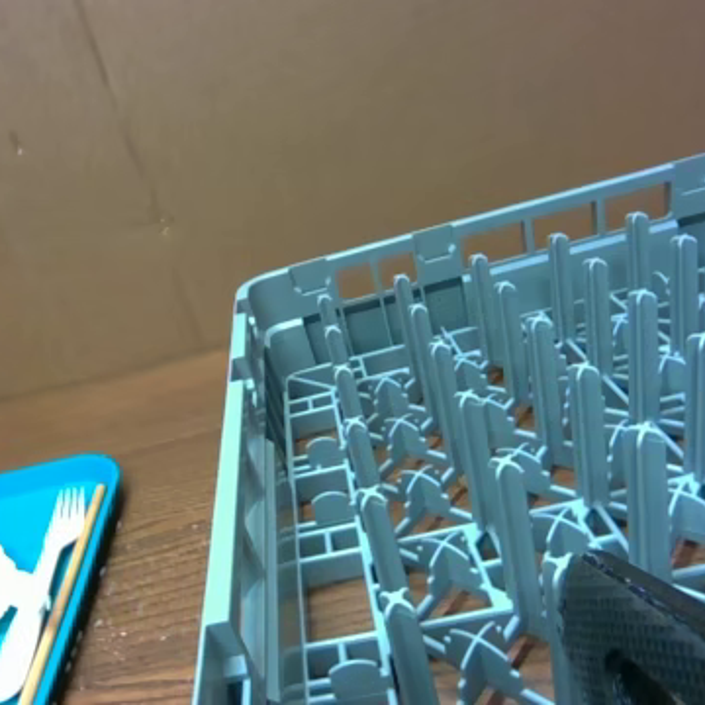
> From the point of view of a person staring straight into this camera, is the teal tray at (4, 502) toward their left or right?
Right
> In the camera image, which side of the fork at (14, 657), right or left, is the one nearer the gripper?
Right
